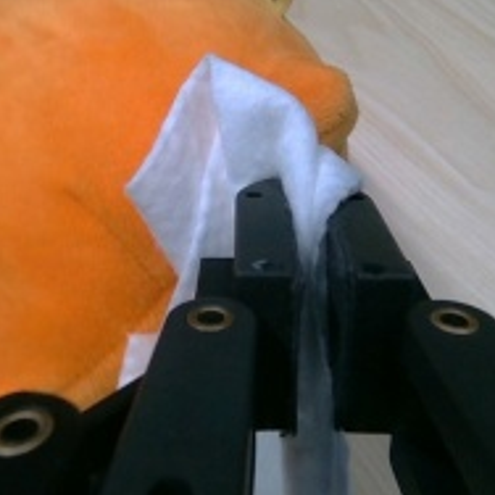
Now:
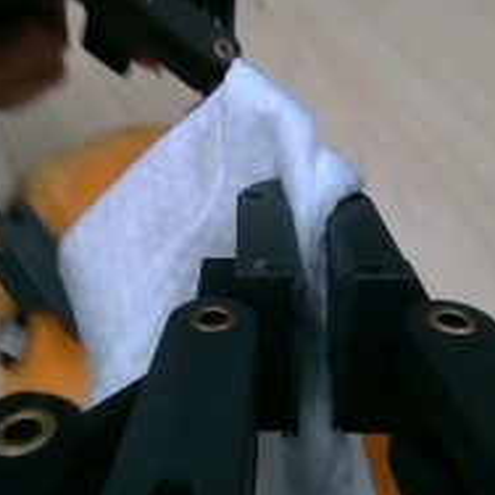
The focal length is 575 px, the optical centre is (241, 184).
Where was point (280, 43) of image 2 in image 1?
out of view
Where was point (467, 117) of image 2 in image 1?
out of view
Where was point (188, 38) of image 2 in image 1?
moved
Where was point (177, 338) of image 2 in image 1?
on the gripper
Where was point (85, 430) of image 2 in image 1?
on the gripper
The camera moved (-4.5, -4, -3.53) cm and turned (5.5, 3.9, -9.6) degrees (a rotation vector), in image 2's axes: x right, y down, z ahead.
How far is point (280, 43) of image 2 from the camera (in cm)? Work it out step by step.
Match in image 1: out of view, so can't triangulate
Estimated depth: about 36.6 cm
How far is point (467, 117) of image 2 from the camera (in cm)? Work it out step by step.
Match in image 1: out of view, so can't triangulate
Estimated depth: about 33.2 cm
